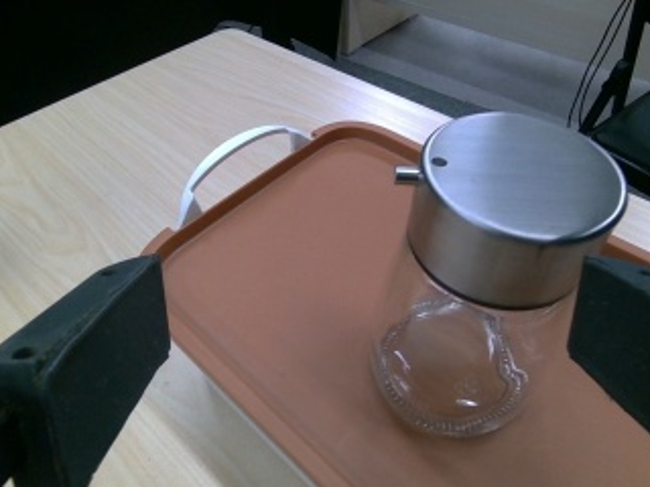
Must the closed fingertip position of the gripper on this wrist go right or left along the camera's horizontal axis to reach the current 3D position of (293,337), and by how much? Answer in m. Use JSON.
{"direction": "left", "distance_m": 0.024}

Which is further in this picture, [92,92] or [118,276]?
[92,92]

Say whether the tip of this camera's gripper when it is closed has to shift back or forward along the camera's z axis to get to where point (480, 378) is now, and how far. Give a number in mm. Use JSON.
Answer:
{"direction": "forward", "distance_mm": 37}

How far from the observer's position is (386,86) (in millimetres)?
1818

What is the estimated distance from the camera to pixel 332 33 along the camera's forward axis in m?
1.69

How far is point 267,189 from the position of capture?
0.859 feet

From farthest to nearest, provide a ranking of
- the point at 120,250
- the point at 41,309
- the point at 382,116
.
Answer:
1. the point at 382,116
2. the point at 120,250
3. the point at 41,309

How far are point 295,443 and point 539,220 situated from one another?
115 mm

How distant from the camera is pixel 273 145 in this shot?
1.449 feet

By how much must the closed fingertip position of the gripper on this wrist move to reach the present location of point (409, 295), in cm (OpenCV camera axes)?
(1.7, 1.0, 2.6)

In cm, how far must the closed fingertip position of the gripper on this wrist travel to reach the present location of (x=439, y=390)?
7.6

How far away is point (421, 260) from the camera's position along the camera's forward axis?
123mm

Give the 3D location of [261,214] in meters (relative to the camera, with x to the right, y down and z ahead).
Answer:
(-0.036, -0.017, 0.249)

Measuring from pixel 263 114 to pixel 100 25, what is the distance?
0.80 metres

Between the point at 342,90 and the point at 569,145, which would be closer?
the point at 569,145

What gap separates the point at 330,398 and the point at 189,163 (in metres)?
0.31

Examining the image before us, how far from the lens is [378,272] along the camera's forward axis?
22.2 cm

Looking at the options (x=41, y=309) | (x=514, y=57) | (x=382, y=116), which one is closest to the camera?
(x=41, y=309)

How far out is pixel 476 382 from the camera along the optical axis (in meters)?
0.15

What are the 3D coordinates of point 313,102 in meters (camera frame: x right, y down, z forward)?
(-0.012, -0.157, 0.491)

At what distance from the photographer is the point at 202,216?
23.8cm

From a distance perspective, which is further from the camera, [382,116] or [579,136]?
[382,116]

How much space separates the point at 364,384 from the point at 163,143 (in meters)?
0.36

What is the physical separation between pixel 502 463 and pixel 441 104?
1.71 metres

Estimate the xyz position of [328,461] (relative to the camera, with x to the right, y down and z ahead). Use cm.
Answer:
(0.1, 7.8, 15.8)

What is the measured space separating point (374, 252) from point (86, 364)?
0.18 meters

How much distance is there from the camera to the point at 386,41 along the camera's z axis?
191.8 centimetres
